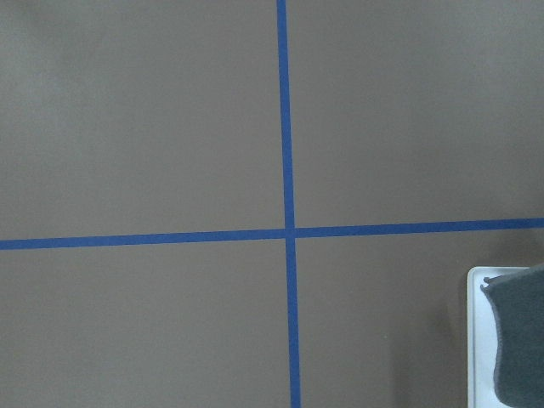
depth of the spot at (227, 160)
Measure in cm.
About 41.2 cm

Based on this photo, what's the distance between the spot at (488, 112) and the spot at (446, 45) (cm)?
About 8.4 cm

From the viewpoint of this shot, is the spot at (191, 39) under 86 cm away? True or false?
True

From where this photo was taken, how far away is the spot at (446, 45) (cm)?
About 42.0 cm

